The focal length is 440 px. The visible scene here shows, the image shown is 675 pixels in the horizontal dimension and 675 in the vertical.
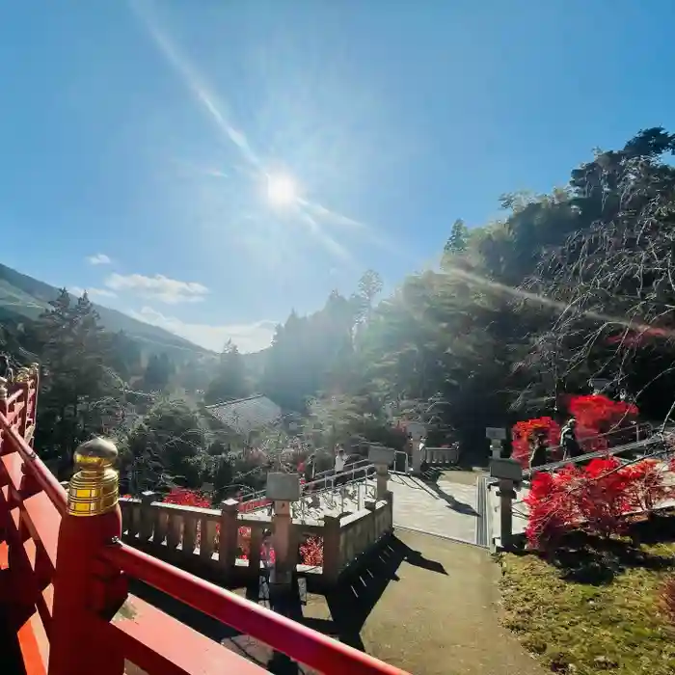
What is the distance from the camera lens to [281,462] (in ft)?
61.5

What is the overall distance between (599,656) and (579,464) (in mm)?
8309

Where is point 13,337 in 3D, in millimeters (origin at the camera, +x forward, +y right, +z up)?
(29016, -21532, 32)

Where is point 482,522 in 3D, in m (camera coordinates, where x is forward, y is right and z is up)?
(10.49, 3.48, -4.43)

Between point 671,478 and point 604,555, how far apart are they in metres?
4.47

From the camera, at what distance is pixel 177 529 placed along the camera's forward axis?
670cm

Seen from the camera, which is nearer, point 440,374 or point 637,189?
point 637,189

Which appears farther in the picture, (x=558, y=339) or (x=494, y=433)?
(x=494, y=433)

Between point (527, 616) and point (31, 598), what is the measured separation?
5559 millimetres

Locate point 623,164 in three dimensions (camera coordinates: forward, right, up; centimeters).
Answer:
(574, 375, 227)

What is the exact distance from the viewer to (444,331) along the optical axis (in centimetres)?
2830

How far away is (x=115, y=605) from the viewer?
5.38 feet

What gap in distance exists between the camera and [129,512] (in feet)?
23.3

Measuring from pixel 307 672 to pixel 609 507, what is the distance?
19.9 feet

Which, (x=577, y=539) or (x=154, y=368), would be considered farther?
(x=154, y=368)

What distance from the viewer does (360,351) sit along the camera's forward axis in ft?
124

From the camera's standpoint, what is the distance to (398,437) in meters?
22.7

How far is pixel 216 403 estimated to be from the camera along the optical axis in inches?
1356

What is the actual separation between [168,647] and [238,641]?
390cm

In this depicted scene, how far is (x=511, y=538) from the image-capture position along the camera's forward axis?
8.22 m

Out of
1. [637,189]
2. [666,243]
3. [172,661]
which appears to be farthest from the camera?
[637,189]

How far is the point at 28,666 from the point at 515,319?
25.3 m

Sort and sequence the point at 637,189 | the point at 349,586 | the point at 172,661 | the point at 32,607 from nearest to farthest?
1. the point at 172,661
2. the point at 32,607
3. the point at 637,189
4. the point at 349,586
